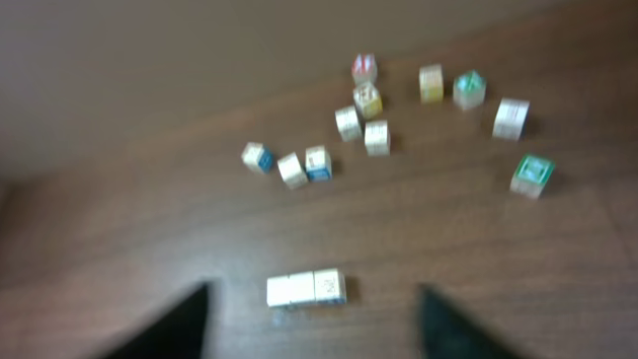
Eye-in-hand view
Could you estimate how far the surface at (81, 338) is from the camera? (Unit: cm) 49.4 centimeters.
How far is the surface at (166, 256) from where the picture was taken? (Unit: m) 0.514 meters.
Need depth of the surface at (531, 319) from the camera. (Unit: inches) 12.6 inches.
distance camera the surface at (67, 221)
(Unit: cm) 64.4 centimeters.
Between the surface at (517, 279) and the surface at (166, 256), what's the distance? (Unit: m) 0.479 meters.
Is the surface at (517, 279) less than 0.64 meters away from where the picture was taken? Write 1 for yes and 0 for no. 1
